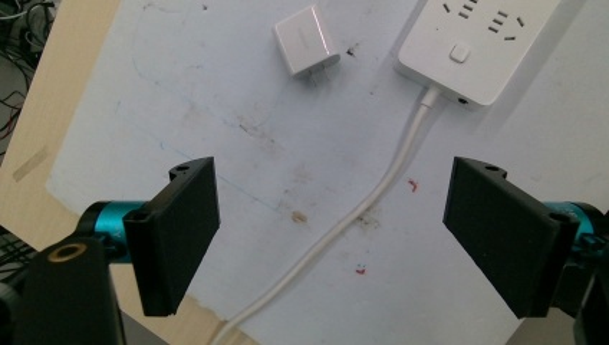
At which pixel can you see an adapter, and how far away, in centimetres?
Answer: (306, 42), 26.7 cm
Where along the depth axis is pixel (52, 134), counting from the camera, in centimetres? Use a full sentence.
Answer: From where the picture was taken, pixel (52, 134) is about 36.0 cm away.
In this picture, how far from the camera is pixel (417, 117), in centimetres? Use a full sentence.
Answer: In camera coordinates, pixel (417, 117) has a depth of 27.2 cm.
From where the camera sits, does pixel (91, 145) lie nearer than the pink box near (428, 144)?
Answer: There isn't a pink box in this view.
